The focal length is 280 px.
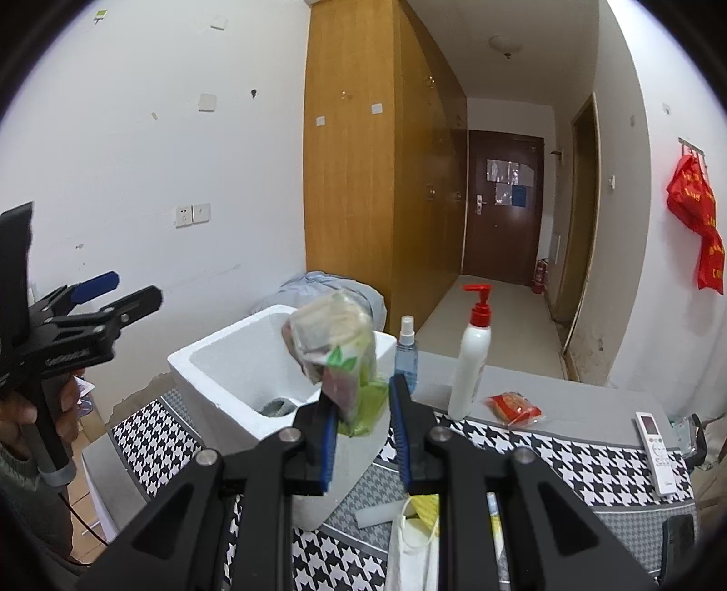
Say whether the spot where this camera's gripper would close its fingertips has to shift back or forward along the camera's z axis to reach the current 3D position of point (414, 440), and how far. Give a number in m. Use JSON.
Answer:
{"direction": "back", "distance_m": 0.056}

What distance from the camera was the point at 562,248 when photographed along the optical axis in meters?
2.316

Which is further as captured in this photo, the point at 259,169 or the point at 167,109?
the point at 259,169

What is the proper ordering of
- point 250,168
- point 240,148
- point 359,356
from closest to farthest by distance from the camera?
1. point 359,356
2. point 240,148
3. point 250,168

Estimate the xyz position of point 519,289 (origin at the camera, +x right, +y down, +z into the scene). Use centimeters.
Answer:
(201.7, -25.4, 321.7)

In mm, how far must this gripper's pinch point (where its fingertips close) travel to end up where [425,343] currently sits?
1985

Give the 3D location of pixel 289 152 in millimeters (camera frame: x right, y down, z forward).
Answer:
(-424, -896, 1373)

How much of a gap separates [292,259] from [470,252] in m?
2.773

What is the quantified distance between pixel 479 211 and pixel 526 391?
3.487m

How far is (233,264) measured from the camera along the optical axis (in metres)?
1.250

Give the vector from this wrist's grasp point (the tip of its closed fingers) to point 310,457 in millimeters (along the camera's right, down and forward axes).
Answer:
(-16, 5, -60)

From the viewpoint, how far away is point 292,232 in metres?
1.569

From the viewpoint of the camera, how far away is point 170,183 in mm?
841

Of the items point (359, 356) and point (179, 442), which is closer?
point (359, 356)

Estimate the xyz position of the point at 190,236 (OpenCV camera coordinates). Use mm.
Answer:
(-744, -314, 1001)

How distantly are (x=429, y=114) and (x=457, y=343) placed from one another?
172.1cm

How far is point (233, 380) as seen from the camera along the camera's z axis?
299 mm

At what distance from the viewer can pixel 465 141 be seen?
296.9 cm

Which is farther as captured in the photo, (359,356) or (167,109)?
(167,109)

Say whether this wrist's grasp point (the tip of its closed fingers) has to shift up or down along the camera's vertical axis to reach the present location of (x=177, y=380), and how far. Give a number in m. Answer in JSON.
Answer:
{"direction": "down", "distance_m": 0.035}

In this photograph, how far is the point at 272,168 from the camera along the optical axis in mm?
1308

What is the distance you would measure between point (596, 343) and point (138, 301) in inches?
72.73

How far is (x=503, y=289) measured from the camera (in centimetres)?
321.7

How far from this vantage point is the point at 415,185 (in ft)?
5.155

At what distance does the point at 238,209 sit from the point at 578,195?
269.0 centimetres

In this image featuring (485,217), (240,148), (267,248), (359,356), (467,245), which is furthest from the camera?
(467,245)

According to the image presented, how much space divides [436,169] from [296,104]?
1.168m
